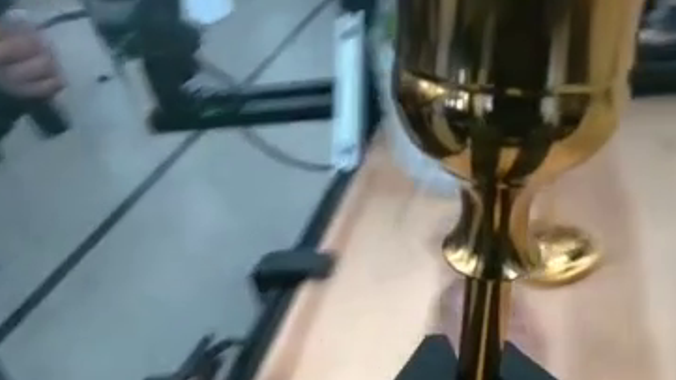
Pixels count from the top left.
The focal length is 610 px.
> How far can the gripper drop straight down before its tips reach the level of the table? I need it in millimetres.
181
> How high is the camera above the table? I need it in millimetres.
263
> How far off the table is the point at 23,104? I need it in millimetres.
95
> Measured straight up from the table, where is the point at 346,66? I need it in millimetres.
70
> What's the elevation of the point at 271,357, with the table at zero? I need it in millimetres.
0
